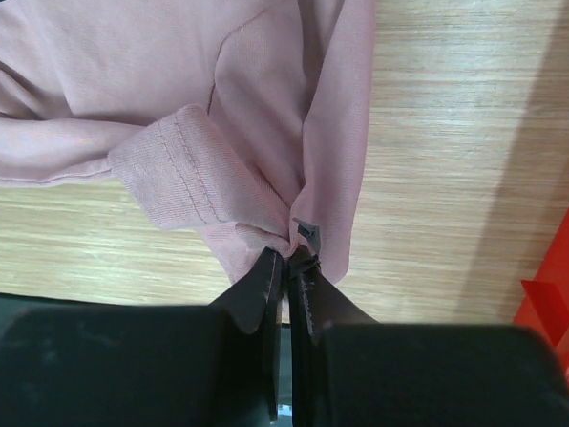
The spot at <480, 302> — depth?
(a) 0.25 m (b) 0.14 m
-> (a)
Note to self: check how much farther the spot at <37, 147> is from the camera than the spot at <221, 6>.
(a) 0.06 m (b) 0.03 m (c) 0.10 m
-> (a)
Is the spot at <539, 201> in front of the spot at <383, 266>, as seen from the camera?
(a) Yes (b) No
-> (a)
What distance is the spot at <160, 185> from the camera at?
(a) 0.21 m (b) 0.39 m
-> (a)
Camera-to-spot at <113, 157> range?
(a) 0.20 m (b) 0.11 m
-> (a)
